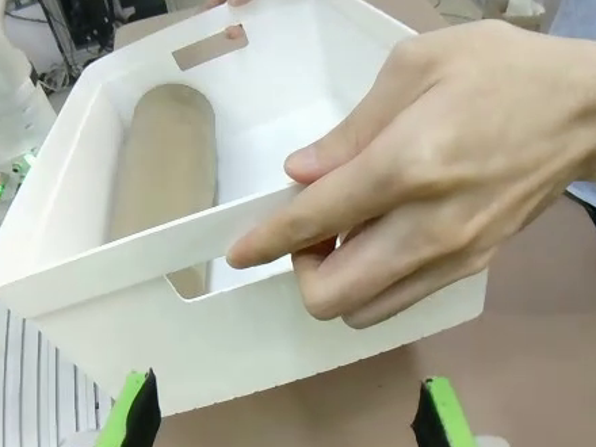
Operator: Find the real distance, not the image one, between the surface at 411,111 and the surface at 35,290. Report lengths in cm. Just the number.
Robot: 17.6
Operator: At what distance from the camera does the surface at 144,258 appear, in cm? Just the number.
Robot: 20.0
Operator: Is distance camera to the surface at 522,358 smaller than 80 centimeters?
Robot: Yes.
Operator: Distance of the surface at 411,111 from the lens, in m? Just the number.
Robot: 0.142
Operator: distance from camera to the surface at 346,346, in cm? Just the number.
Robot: 27.1
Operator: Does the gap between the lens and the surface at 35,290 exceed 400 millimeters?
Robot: No.
